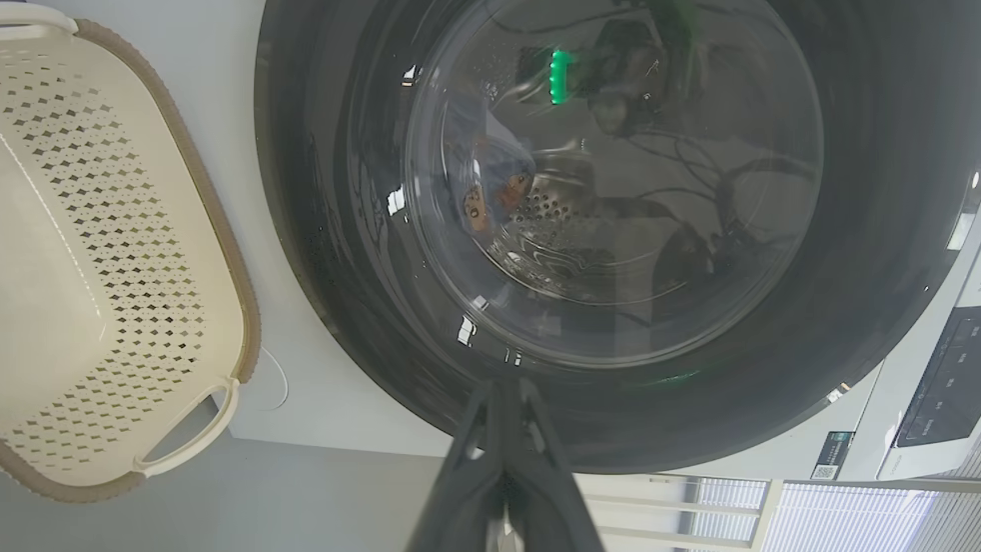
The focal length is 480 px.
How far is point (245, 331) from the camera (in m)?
0.437
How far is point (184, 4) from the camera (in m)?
0.325
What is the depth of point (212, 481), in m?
0.559
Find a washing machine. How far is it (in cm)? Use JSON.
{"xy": [705, 191], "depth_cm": 33.5}
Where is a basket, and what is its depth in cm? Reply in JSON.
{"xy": [71, 319], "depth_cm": 41.0}
